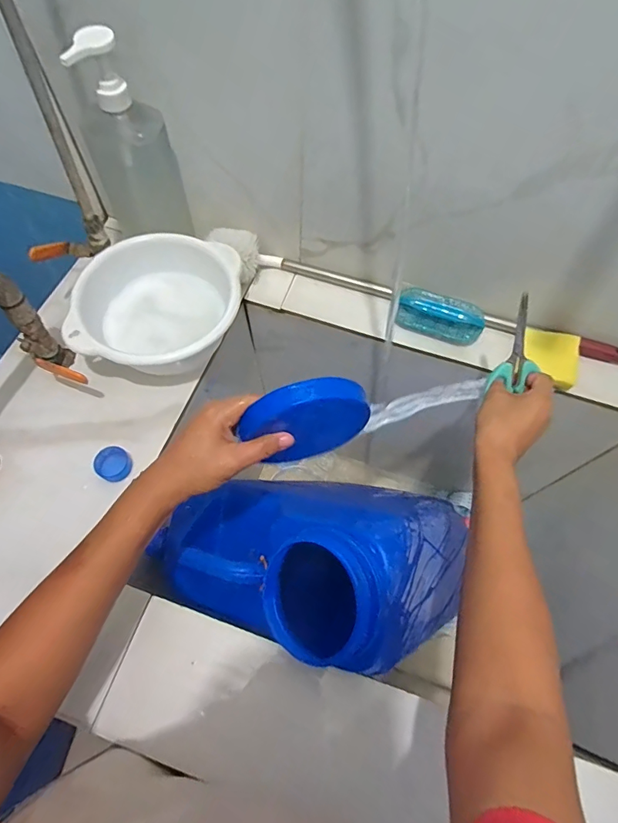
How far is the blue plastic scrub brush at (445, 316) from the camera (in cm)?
61.6
